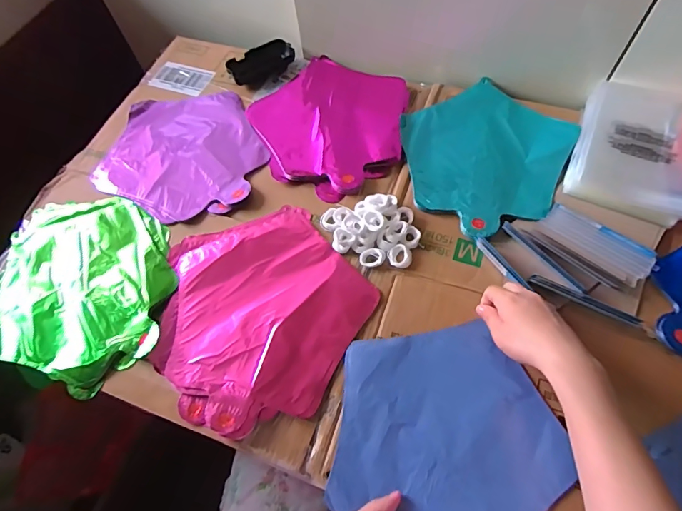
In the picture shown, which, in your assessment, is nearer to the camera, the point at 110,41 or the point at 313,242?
the point at 313,242

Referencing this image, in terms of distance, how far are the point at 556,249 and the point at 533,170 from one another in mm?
125

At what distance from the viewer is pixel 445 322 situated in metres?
0.483

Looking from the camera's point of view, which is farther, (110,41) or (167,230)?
(110,41)

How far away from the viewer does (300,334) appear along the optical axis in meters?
0.480

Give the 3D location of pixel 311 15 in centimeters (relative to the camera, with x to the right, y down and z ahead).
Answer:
(-4.7, -37.4, 65.8)

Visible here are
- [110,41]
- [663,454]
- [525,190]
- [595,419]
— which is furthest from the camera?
[110,41]

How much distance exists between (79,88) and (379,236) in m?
0.784

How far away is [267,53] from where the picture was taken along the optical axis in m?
0.706

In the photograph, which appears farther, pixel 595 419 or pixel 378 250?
pixel 378 250

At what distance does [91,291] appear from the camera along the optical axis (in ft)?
1.719

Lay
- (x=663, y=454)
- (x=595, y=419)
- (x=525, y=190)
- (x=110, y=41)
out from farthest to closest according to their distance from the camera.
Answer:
(x=110, y=41) > (x=525, y=190) > (x=663, y=454) > (x=595, y=419)

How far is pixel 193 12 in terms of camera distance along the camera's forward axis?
0.985 m

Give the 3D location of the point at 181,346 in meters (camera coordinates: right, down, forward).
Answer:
(-0.185, 0.105, 0.484)

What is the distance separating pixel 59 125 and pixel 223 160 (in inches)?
19.74

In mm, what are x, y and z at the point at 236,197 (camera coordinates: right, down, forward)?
(-142, -79, 570)

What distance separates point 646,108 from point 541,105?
0.438 ft

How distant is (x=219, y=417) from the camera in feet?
1.437

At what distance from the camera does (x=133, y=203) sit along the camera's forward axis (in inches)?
22.90

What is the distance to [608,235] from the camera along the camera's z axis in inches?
19.48

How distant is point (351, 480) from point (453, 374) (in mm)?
150

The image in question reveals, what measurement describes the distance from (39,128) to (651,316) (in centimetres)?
104.2

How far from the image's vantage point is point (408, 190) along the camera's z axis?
1.877 ft
